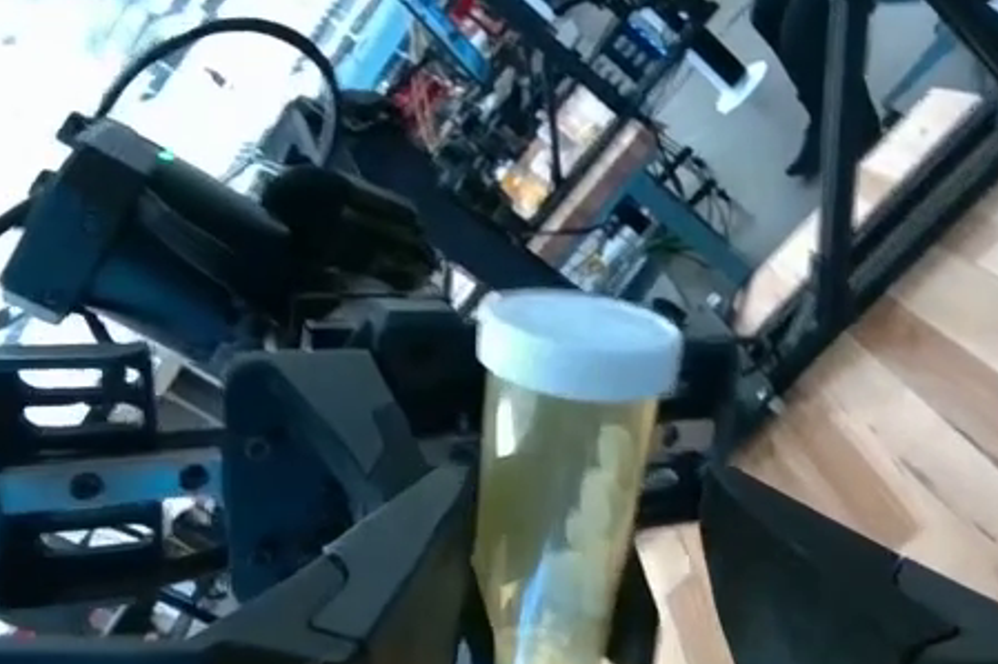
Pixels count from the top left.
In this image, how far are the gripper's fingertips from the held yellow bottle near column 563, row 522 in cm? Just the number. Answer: 1
